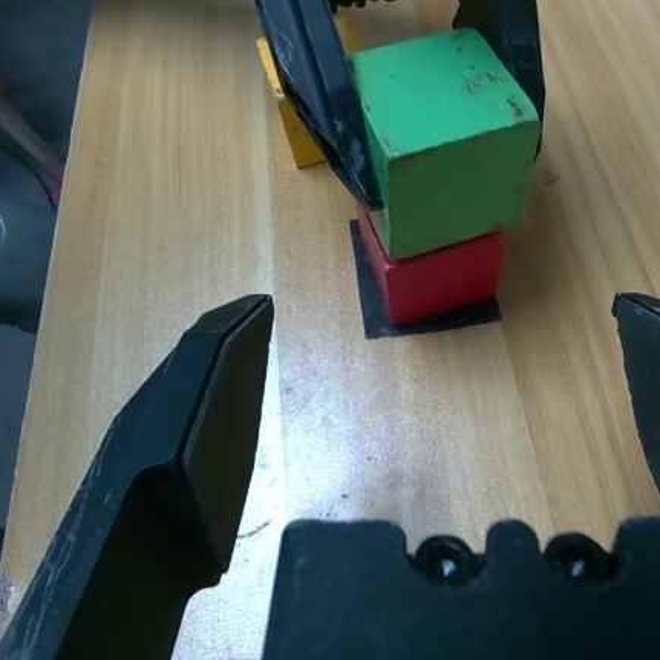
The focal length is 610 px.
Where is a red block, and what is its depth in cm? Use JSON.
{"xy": [458, 276], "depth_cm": 20.0}
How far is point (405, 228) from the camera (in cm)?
16.2
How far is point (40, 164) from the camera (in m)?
1.328
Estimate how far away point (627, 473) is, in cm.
18.4
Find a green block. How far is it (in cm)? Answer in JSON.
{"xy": [452, 124], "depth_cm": 14.5}
